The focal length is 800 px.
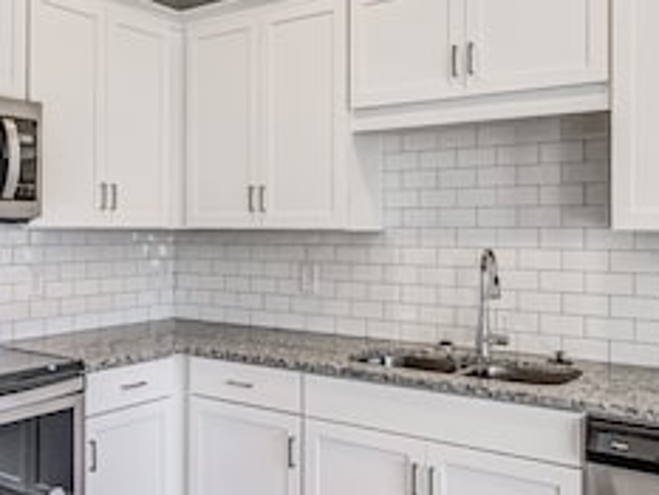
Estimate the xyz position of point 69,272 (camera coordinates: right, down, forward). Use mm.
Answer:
(-1152, 113, 3403)

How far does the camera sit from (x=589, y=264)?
297cm

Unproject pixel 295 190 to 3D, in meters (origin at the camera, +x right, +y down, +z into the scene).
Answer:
(-0.15, -0.23, 3.25)

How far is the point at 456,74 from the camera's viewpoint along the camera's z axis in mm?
2871

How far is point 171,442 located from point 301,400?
62 cm

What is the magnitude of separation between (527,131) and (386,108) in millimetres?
529

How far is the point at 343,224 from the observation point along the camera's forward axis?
10.4 feet

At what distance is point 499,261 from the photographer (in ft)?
10.3

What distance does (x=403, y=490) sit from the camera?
106 inches

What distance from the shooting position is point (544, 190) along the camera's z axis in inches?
120

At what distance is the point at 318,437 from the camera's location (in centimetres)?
286

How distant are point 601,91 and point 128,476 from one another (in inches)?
83.4

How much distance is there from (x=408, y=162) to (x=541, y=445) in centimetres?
133

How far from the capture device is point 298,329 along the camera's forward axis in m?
3.63

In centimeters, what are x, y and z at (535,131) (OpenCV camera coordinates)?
(74, -42, 306)

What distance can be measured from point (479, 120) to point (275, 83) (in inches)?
34.5

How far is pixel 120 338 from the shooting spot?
3332 mm

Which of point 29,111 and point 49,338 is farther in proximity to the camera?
point 49,338

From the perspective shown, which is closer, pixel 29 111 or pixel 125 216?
pixel 29 111

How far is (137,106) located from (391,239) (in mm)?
1208
